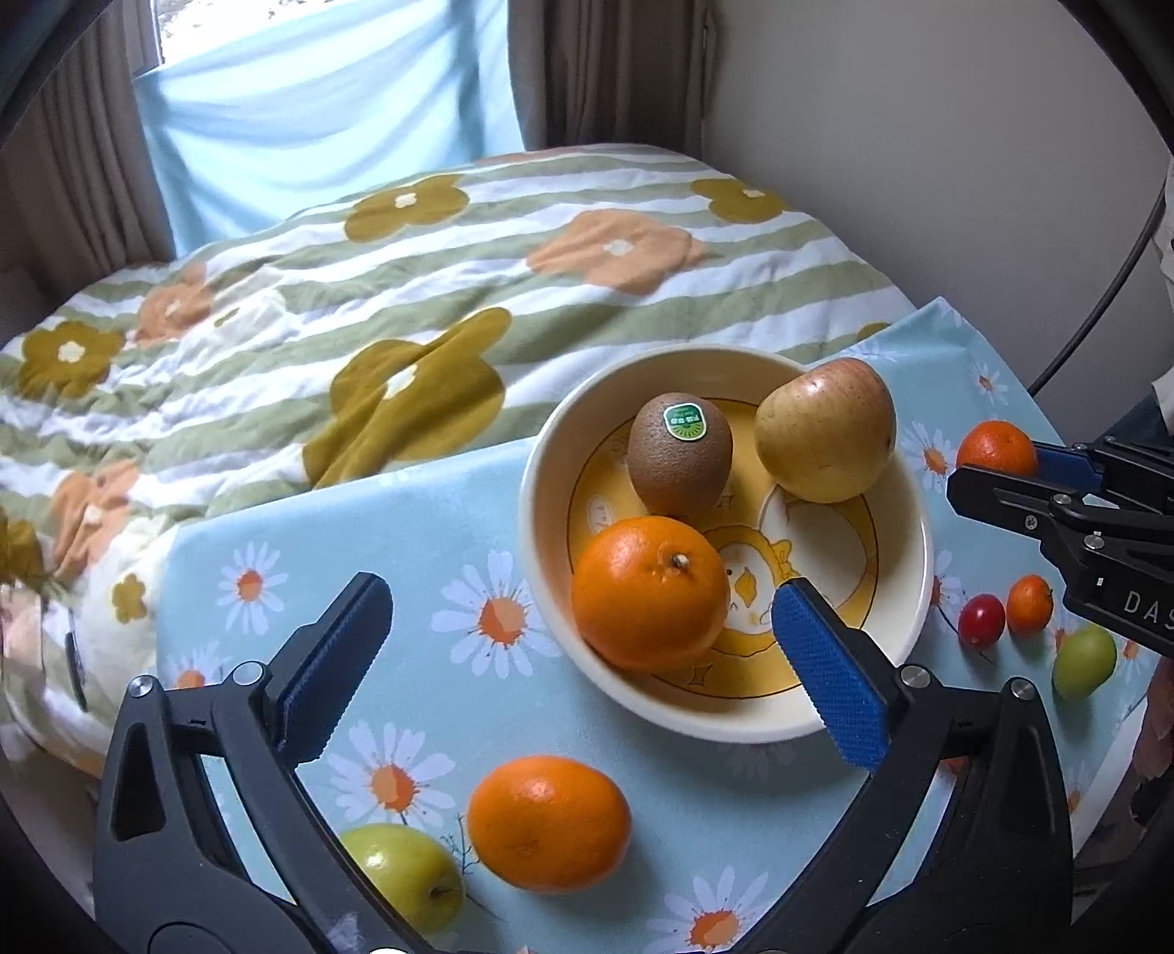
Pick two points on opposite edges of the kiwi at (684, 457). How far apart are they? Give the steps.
Physical size ≈ 4.7 cm
Endpoints: (628, 443), (730, 469)
Size in the image = √((730 − 628)² + (469 − 443)²) = 105 px
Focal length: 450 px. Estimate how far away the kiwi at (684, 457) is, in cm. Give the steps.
Distance from the camera = focal length × physical size ÷ size in the image = 450 × 4.7 ÷ 105 = 20.1 cm
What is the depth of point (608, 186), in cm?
83.2
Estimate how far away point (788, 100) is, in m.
0.777
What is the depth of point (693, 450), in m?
0.190
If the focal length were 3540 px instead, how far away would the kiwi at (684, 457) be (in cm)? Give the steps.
Distance from the camera = focal length × physical size ÷ size in the image = 3540 × 4.7 ÷ 105 = 158.5 cm
